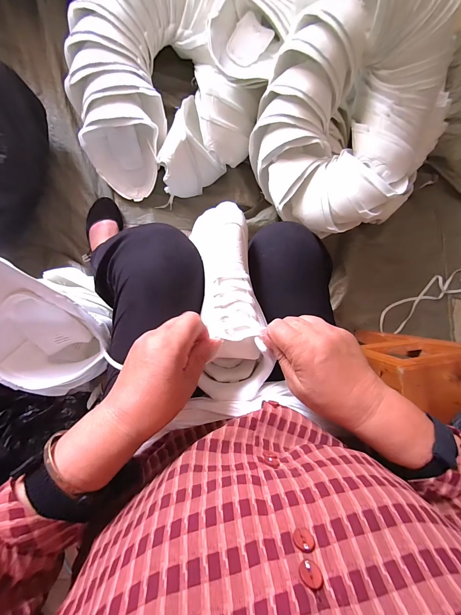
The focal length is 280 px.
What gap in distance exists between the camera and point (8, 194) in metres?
0.607

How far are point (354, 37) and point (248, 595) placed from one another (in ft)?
2.968

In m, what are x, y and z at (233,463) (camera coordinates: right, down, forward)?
(0.003, 0.139, 0.248)

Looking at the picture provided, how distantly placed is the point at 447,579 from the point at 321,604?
0.076 meters

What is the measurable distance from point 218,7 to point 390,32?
1.208 ft

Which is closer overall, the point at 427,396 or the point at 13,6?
the point at 427,396

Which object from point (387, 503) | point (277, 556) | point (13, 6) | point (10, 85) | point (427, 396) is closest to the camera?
point (277, 556)

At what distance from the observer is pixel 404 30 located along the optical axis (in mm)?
560

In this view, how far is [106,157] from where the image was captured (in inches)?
28.72

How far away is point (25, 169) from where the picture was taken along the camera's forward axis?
0.627m

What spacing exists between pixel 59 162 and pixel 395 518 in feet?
3.133

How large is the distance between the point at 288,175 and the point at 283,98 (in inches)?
6.37

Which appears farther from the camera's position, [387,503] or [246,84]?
[246,84]

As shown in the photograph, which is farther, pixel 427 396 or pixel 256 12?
pixel 256 12

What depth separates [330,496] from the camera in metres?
0.193

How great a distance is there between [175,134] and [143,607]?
77.3cm

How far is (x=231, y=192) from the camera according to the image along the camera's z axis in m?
0.803

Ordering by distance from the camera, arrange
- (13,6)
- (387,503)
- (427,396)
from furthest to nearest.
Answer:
1. (13,6)
2. (427,396)
3. (387,503)

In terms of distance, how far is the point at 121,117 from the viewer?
0.668 m

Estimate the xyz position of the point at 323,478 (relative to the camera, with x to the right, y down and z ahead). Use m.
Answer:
(0.070, 0.128, 0.209)

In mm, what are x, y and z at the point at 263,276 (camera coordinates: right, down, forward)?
(44, -41, 367)

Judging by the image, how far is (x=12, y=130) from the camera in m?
0.596

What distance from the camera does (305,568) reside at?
0.507ft
